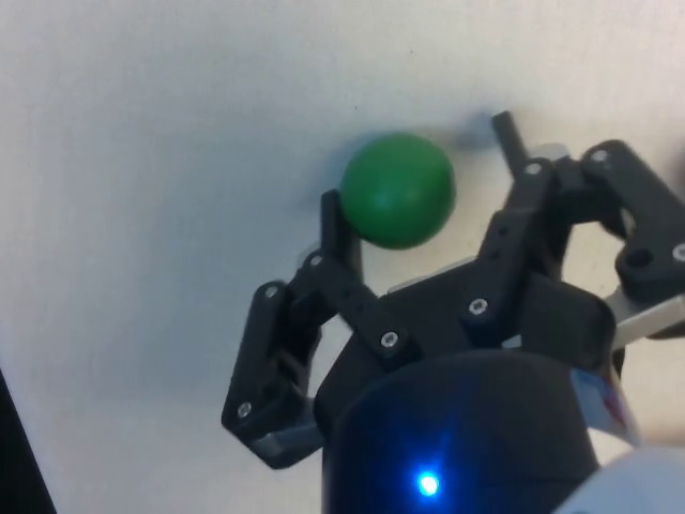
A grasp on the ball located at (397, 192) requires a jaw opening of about 0.04 m.
